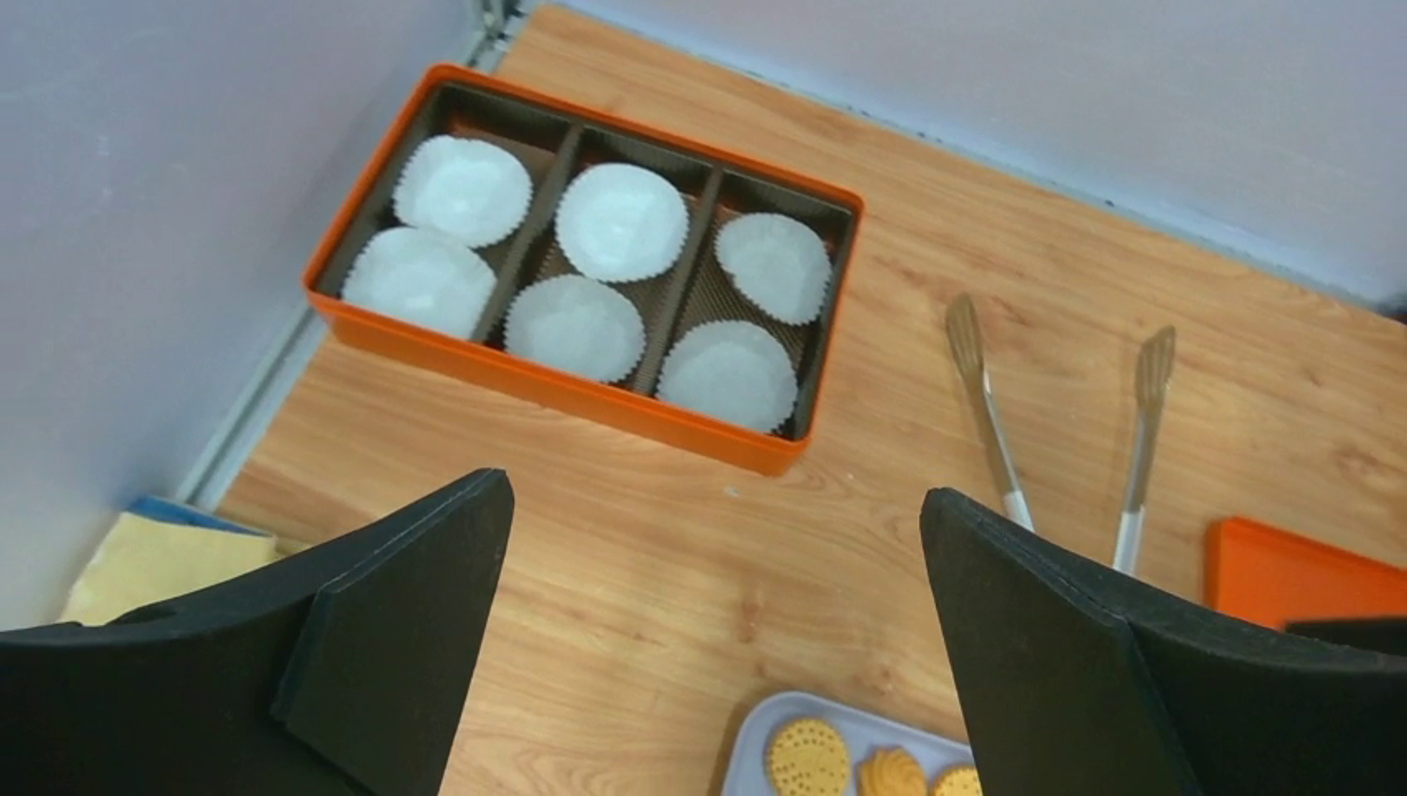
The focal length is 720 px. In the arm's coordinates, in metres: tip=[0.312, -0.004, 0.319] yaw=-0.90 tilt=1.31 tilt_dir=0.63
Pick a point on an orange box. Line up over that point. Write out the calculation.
Orange box: pixel (564, 136)
Spot straight below the gripper: (642, 649)
Offset right in the picture ~ -0.079 m
Offset up in the picture ~ 0.342 m
Picture right, in the arm's axes = (cos(yaw), sin(yaw)) = (cos(-0.90), sin(-0.90)) = (0.622, -0.783)
Picture up, in the arm's axes = (-sin(yaw), cos(yaw)) = (0.783, 0.622)
Move = offset right * picture right + offset up * picture up = -0.079 * (0.622, -0.783) + 0.342 * (0.783, 0.622) = (0.219, 0.275) m
New position = tip + move = (0.312, -0.004) + (0.219, 0.275) = (0.531, 0.271) m
Distance to move = sqrt(0.219**2 + 0.275**2) = 0.352 m
Already lined up (within 0.02 m)? 0.352 >= 0.02, so no
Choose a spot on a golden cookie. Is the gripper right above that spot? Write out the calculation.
Golden cookie: pixel (808, 758)
Spot straight below the gripper: (642, 649)
Offset right in the picture ~ 0.097 m
Offset up in the picture ~ -0.058 m
Picture right, in the arm's axes = (cos(yaw), sin(yaw)) = (cos(-0.90), sin(-0.90)) = (0.622, -0.783)
Picture up, in the arm's axes = (-sin(yaw), cos(yaw)) = (0.783, 0.622)
Move = offset right * picture right + offset up * picture up = 0.097 * (0.622, -0.783) + (-0.058) * (0.783, 0.622) = (0.015, -0.112) m
New position = tip + move = (0.312, -0.004) + (0.015, -0.112) = (0.327, -0.116) m
Distance to move = sqrt(0.015**2 + (-0.112)**2) = 0.113 m
Lined up (within 0.02 m)? 0.113 >= 0.02, so no
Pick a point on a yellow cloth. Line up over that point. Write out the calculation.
Yellow cloth: pixel (158, 559)
Spot straight below the gripper: (642, 649)
Offset right in the picture ~ -0.261 m
Offset up in the picture ~ 0.032 m
Picture right, in the arm's axes = (cos(yaw), sin(yaw)) = (cos(-0.90), sin(-0.90)) = (0.622, -0.783)
Picture up, in the arm's axes = (-sin(yaw), cos(yaw)) = (0.783, 0.622)
Move = offset right * picture right + offset up * picture up = -0.261 * (0.622, -0.783) + 0.032 * (0.783, 0.622) = (-0.137, 0.224) m
New position = tip + move = (0.312, -0.004) + (-0.137, 0.224) = (0.175, 0.220) m
Distance to move = sqrt((-0.137)**2 + 0.224**2) = 0.263 m
Already lined up (within 0.02 m)? 0.263 >= 0.02, so no
